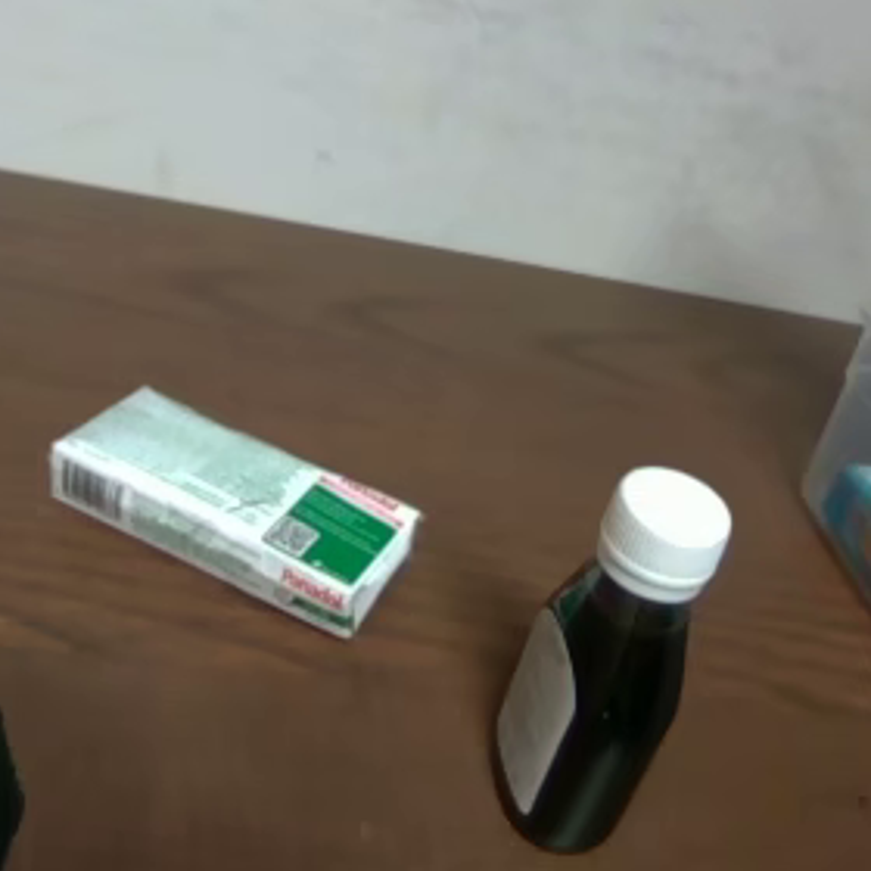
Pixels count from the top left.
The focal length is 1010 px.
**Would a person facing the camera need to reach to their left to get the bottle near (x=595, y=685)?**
yes

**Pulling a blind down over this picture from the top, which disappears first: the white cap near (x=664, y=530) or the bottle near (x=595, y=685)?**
the white cap

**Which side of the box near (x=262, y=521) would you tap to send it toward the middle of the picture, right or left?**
left

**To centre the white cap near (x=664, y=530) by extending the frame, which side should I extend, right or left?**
right

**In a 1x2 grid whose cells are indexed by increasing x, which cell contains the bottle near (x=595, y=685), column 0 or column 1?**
column 1

